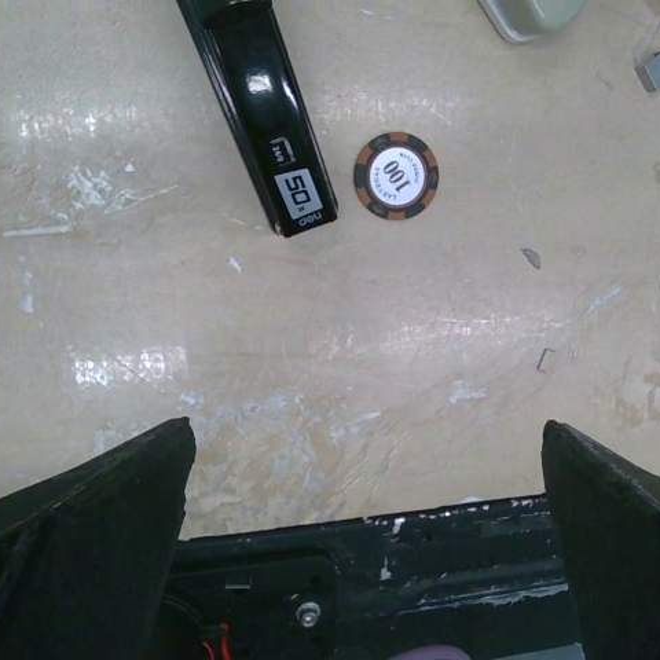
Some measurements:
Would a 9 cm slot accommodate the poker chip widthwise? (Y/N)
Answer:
Y
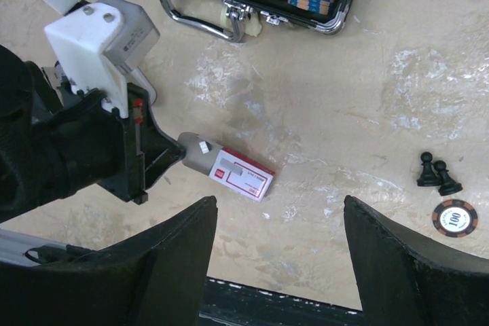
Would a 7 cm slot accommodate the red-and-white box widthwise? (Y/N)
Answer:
Y
